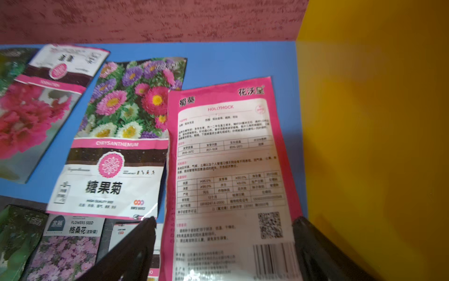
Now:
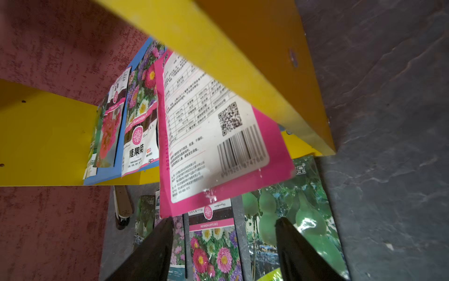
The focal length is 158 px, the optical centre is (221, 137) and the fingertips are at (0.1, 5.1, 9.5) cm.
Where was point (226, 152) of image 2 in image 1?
[263, 257]
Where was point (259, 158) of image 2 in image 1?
[295, 275]
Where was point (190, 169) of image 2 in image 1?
[213, 258]
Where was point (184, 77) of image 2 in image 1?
[218, 147]
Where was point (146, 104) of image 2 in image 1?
[137, 130]
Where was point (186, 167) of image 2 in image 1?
[207, 253]
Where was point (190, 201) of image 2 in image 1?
out of view
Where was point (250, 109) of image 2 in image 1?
[290, 225]
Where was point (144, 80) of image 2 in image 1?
[141, 97]
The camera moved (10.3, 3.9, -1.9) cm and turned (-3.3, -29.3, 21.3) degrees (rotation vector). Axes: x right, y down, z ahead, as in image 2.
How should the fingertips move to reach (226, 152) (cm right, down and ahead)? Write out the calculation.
Same point in image 1: (263, 257)
Lens distortion: small
Corrected for the turn = (263, 257) rotated by (3.3, 29.3, -21.3) degrees = (433, 242)
Shift in x = 433 - 226 = 207 px
Pixels from centre = 433 - 221 = 212 px
Depth = (focal length * move right - pixels from centre * move ahead) / shift = (158 * 10.3 - 212 * (-1.9)) / 207 = (1627.4 - (-402.8)) / 207 = 2030.2 / 207 = 9.8 cm
Right of the camera = (x - centre x) * depth / focal length = (226 - 221) * 9.8 / 158 = 0.3 cm
Down from the camera = (y - centre y) * depth / focal length = (152 - 137) * 9.8 / 158 = 0.9 cm
From the fingertips = (right, down, depth) - fingertips = (0.3, 0.9, 9.8) - (0.1, 5.1, 9.5) = (0.2, -4.2, 0.3) cm
Would closing now pinch that exact spot? no
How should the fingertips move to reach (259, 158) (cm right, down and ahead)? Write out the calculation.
Same point in image 1: (295, 275)
Lens distortion: small
Corrected for the turn = (295, 275) rotated by (3.3, 29.3, -21.3) degrees = (522, 270)
Shift in x = 522 - 259 = 263 px
Pixels from centre = 522 - 221 = 301 px
Depth = (focal length * move right - pixels from centre * move ahead) / shift = (158 * 10.3 - 301 * (-1.9)) / 263 = (1627.4 - (-571.9)) / 263 = 2199.3 / 263 = 8.4 cm
Right of the camera = (x - centre x) * depth / focal length = (259 - 221) * 8.4 / 158 = 2.0 cm
Down from the camera = (y - centre y) * depth / focal length = (158 - 137) * 8.4 / 158 = 1.1 cm
From the fingertips = (right, down, depth) - fingertips = (2.0, 1.1, 8.4) - (0.1, 5.1, 9.5) = (1.9, -4.0, -1.1) cm
Would closing now pinch that exact spot? no
